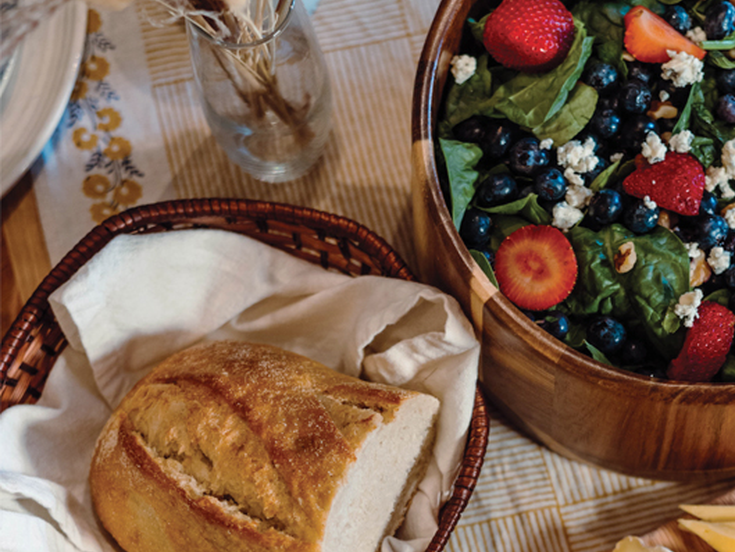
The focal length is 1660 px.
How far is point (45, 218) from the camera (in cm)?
82.4
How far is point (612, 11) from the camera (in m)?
0.759
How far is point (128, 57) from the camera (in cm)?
83.8
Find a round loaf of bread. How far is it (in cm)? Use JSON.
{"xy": [260, 481], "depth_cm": 70.0}
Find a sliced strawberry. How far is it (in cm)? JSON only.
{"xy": [530, 32], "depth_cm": 72.9}
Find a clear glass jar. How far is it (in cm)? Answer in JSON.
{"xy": [266, 96], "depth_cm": 74.5}
